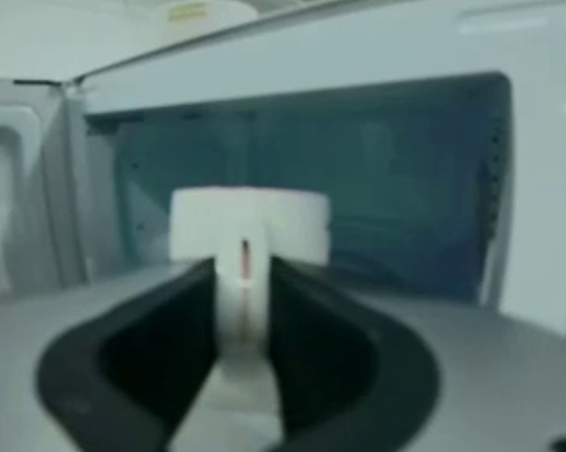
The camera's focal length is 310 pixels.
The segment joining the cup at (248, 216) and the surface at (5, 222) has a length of 212 millimeters.
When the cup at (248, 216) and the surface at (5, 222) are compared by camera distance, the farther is the surface at (5, 222).
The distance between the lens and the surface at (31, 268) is 216 millimeters.
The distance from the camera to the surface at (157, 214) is 320 millimeters.
